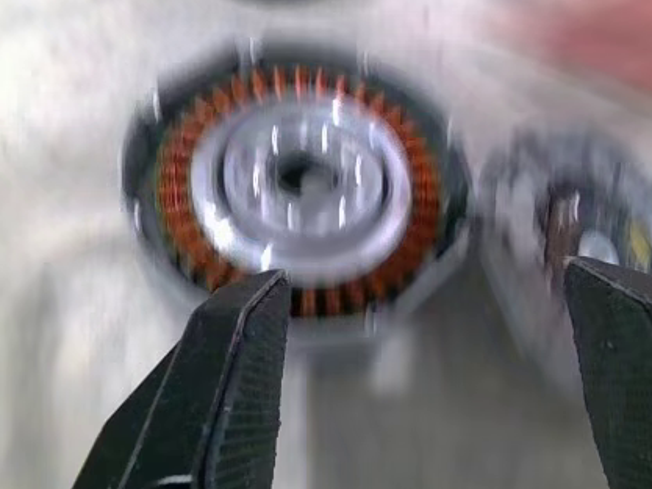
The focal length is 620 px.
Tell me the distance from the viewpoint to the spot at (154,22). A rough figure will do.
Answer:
around 22 centimeters
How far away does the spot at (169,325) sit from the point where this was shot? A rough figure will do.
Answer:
around 17 centimeters
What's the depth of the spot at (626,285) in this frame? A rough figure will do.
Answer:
around 8 centimeters
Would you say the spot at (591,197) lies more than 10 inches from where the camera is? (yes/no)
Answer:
no
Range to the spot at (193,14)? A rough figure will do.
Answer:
around 23 centimeters
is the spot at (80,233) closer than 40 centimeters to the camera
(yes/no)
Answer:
yes
